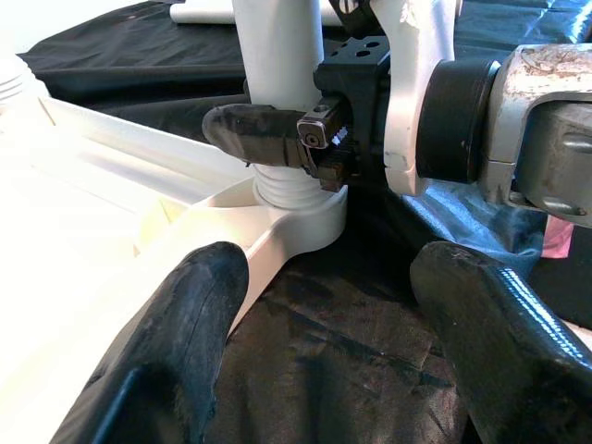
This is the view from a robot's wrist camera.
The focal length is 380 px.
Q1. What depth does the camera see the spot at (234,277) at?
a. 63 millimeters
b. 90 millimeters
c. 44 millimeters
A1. b

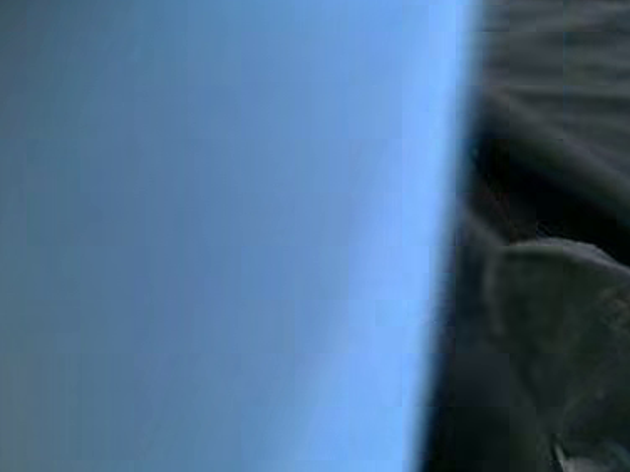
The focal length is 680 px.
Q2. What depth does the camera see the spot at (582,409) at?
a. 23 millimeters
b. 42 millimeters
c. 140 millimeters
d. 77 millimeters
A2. d

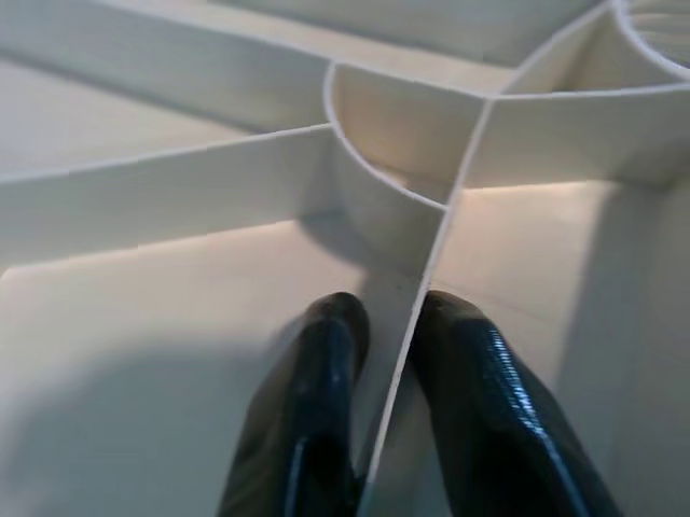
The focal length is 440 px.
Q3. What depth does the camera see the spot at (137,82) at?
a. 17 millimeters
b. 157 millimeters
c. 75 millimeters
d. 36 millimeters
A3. b

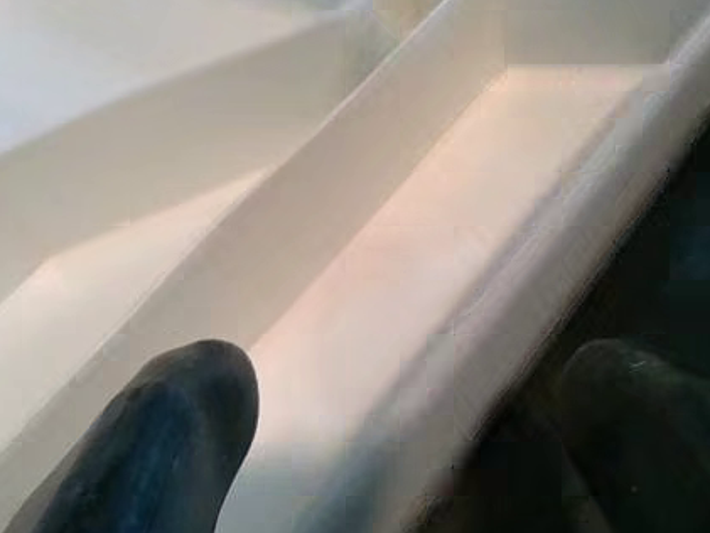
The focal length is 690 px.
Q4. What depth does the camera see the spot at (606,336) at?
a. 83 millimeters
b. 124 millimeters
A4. b

